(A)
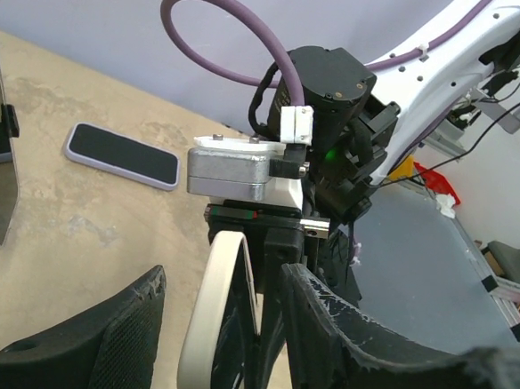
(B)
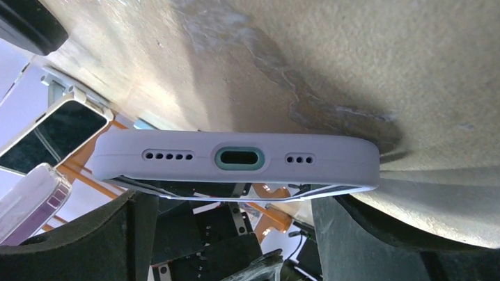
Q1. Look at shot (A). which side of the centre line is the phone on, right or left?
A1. left

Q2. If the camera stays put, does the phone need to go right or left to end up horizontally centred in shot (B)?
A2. right

